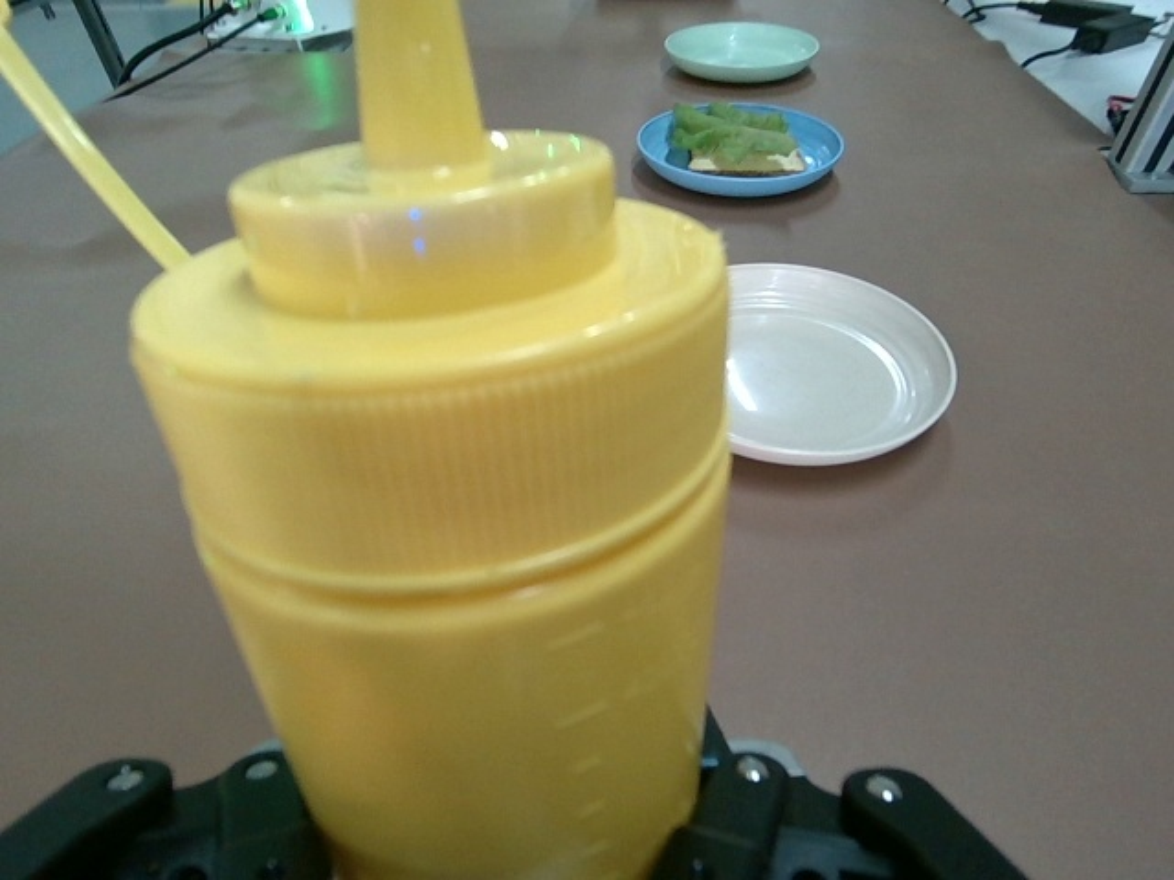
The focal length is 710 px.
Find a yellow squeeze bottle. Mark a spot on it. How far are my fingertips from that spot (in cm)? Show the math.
Where the fingertips would meet: at (544, 701), depth ≈ 16.4 cm
Yellow squeeze bottle: at (437, 385), depth ≈ 5.3 cm
Ahead = object depth − fingertip depth = 5.3 − 16.4 = -11.1 cm
Right of the fingertips ≈ -0.1 cm
Down from the fingertips ≈ -6.4 cm
Distance = √(ahead² + right² + down²) = √((-11.1)² + (-0.1)² + (-6.4)²) = 12.8 cm
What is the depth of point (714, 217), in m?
0.624
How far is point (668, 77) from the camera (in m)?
0.905
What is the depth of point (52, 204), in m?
0.669
